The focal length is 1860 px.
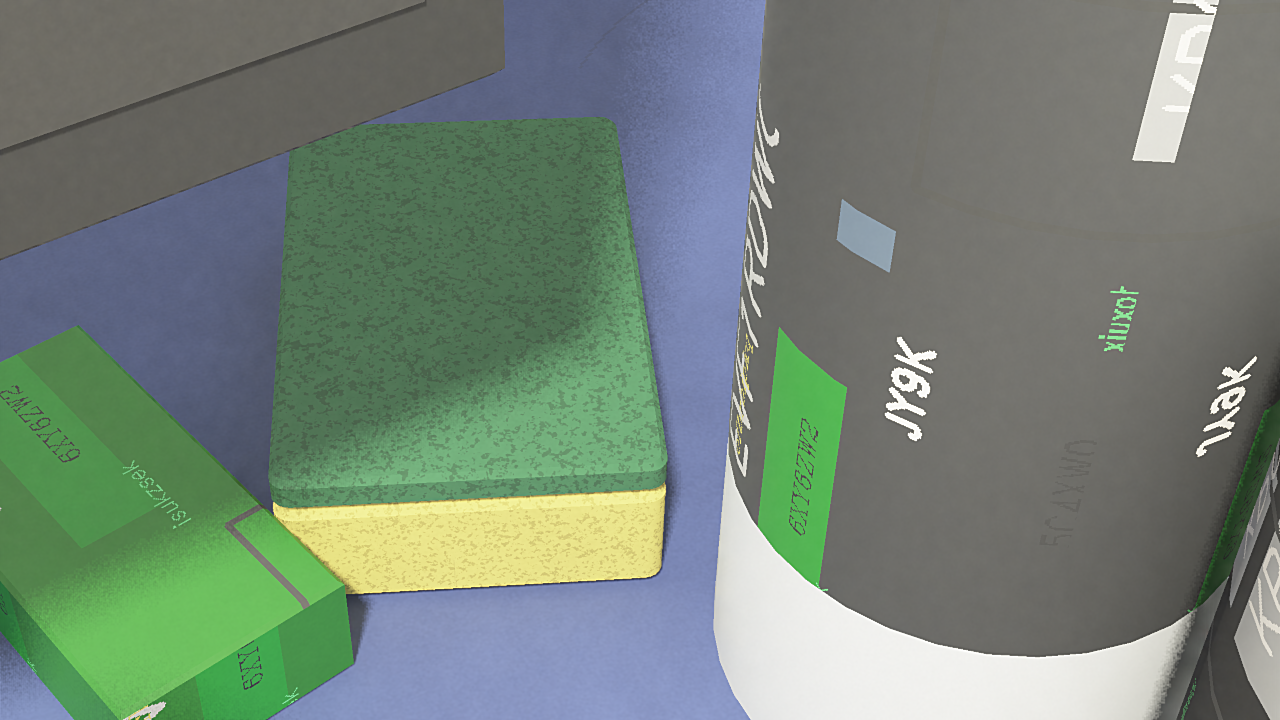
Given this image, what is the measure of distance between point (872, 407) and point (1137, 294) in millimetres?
37

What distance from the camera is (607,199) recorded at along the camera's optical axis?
0.34m

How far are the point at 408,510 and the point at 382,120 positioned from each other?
135 millimetres

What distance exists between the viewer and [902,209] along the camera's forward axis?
0.21 meters

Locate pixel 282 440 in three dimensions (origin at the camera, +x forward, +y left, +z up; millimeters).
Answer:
(288, 55, -12)

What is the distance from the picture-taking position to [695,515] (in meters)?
0.32

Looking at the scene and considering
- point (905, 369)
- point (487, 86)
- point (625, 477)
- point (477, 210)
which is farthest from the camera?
point (487, 86)

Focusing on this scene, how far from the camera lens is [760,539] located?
0.26 metres

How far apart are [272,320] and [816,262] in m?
0.16

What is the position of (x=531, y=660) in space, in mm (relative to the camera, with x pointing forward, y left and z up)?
(293, 17, -47)

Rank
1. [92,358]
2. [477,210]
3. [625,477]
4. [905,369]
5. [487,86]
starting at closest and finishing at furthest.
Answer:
1. [905,369]
2. [625,477]
3. [92,358]
4. [477,210]
5. [487,86]

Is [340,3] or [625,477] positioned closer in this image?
[340,3]

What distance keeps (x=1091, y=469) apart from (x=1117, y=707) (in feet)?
0.17

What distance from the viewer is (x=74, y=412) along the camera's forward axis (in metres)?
0.30

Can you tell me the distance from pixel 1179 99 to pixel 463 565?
0.492ft

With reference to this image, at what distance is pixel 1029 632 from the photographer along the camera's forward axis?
0.24 meters

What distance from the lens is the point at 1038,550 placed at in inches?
9.11

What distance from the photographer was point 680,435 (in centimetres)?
33.1

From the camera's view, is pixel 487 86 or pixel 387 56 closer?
pixel 387 56

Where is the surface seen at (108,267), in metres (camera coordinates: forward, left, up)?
(0.360, 0.103, 0.018)

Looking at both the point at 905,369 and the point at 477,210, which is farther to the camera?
the point at 477,210

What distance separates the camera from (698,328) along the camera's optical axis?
352mm

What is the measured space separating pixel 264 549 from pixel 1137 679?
128 millimetres
